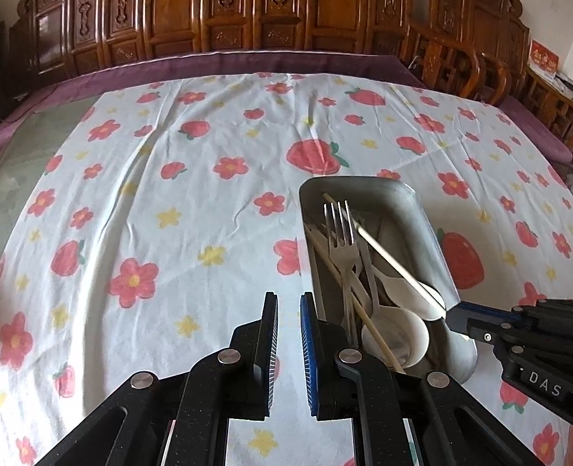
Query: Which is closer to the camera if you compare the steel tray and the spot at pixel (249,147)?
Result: The nearer one is the steel tray.
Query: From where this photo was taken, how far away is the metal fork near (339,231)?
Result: Close to 26.0 cm.
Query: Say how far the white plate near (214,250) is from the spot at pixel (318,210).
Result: I can't see the white plate here.
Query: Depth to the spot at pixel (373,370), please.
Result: Around 7.2 cm.
